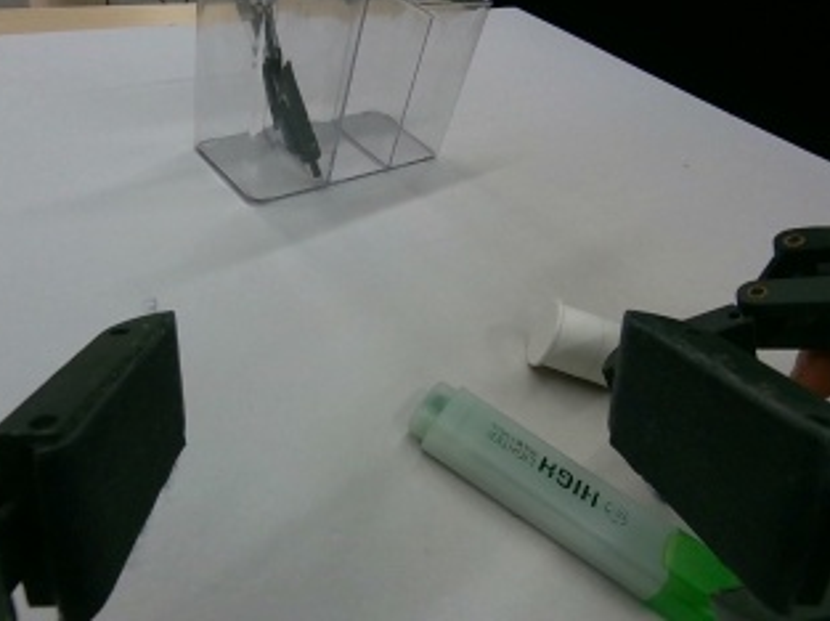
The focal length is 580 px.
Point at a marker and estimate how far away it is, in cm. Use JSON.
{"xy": [600, 524], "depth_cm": 16.2}
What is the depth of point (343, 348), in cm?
21.0
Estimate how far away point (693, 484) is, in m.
0.08
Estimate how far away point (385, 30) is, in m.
0.24
